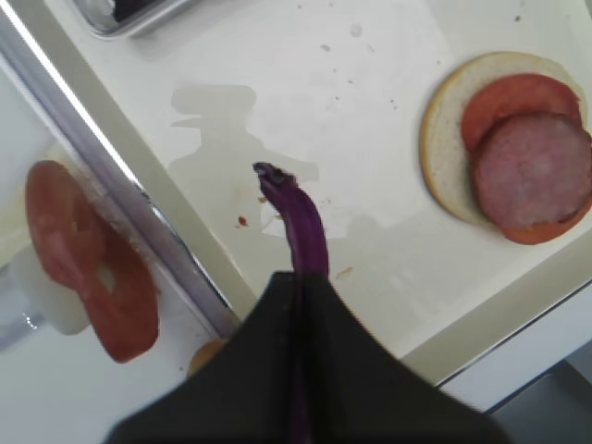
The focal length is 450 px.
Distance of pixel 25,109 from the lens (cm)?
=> 21.0
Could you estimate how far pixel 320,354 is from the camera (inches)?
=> 3.1
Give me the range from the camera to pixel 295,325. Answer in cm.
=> 10.0
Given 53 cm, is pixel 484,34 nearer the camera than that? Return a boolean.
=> true
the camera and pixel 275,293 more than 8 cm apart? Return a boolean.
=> true
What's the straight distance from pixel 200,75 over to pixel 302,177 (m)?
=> 0.071
